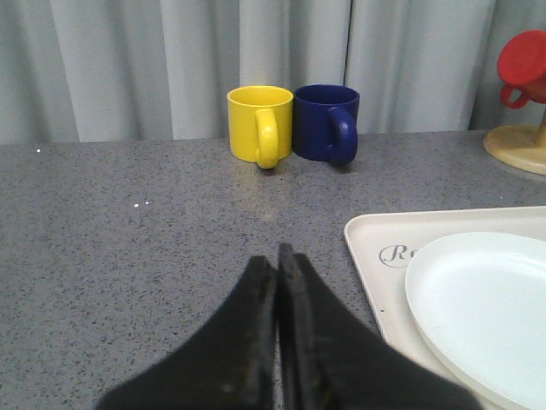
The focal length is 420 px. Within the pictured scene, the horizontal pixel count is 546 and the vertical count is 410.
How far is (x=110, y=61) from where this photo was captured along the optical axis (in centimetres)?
58.0

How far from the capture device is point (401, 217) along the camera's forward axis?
44.7 cm

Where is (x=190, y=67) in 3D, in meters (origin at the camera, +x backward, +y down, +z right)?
(-0.588, -0.192, -0.115)

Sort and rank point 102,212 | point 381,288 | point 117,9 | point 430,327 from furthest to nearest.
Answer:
point 117,9
point 102,212
point 381,288
point 430,327

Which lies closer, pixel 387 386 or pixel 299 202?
pixel 387 386

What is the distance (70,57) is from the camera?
0.566 meters

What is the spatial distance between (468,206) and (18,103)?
0.617 m

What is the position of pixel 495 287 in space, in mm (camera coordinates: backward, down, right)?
(-366, 69, 188)

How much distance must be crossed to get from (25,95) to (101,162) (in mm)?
165

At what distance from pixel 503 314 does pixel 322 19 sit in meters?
0.421

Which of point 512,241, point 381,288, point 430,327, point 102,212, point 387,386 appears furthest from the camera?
point 102,212

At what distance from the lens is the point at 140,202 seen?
0.489 metres

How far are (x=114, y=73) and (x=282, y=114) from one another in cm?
24.6

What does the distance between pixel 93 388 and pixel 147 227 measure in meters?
0.186

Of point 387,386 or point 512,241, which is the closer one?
point 387,386

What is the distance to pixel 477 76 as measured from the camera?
627 mm

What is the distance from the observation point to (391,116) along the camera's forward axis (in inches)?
25.97

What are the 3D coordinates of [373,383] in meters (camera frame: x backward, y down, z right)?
(-0.062, 0.025, 0.014)

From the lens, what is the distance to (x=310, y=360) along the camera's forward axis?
0.248ft

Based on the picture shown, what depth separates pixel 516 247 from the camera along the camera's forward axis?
0.392 m

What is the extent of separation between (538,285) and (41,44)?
659 millimetres

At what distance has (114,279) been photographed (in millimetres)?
381

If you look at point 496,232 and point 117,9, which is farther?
point 117,9
